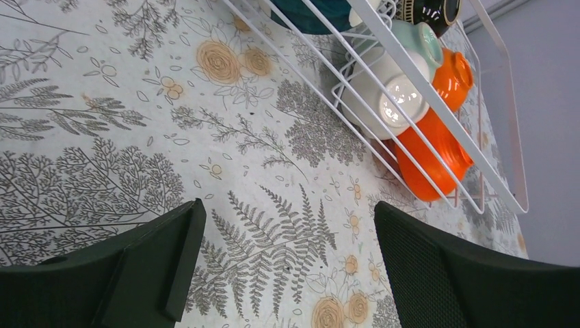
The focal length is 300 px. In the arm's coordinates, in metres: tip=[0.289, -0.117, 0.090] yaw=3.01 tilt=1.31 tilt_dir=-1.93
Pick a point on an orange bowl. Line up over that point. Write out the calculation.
Orange bowl: at (431, 126)
Where the gripper would land: (216, 224)
Error right in the image ≈ 0.214 m
Error up in the image ≈ 0.121 m
Image right, in the arm's axes = (cos(yaw), sin(yaw)) = (cos(3.01), sin(3.01)) = (-0.991, 0.131)
Image up, in the arm's axes = (-sin(yaw), cos(yaw)) = (-0.131, -0.991)
Move = error right · image right + error up · image up = 0.214 · (-0.991, 0.131) + 0.121 · (-0.131, -0.991) = (-0.228, -0.092) m
Goal = tip + move = (0.289, -0.117) + (-0.228, -0.092) = (0.061, -0.209) m
Distance to move = √((-0.228)² + (-0.092)²) = 0.246 m
Lined up to begin with (within 0.02 m)? 0.246 ≥ 0.02, so no
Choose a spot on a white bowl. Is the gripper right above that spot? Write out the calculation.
White bowl: at (385, 68)
Where the gripper would land: (216, 224)
Error right in the image ≈ 0.121 m
Error up in the image ≈ 0.148 m
Image right, in the arm's axes = (cos(yaw), sin(yaw)) = (cos(3.01), sin(3.01)) = (-0.991, 0.131)
Image up, in the arm's axes = (-sin(yaw), cos(yaw)) = (-0.131, -0.991)
Move = error right · image right + error up · image up = 0.121 · (-0.991, 0.131) + 0.148 · (-0.131, -0.991) = (-0.139, -0.131) m
Goal = tip + move = (0.289, -0.117) + (-0.139, -0.131) = (0.150, -0.248) m
Distance to move = √((-0.139)² + (-0.131)²) = 0.191 m
Lined up (within 0.02 m)? 0.191 ≥ 0.02, so no
